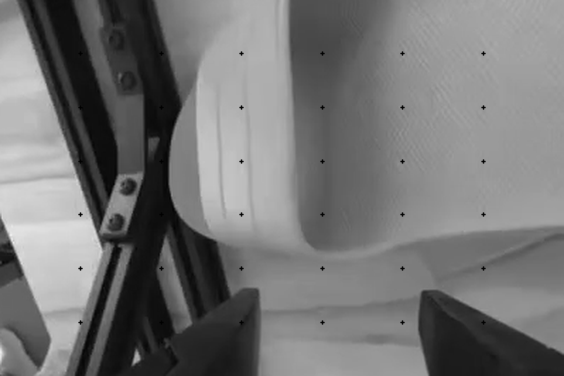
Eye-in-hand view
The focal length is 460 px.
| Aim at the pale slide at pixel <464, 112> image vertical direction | Up. |
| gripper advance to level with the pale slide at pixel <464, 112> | 2.1 inches. |
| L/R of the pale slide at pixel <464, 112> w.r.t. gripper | Right. |
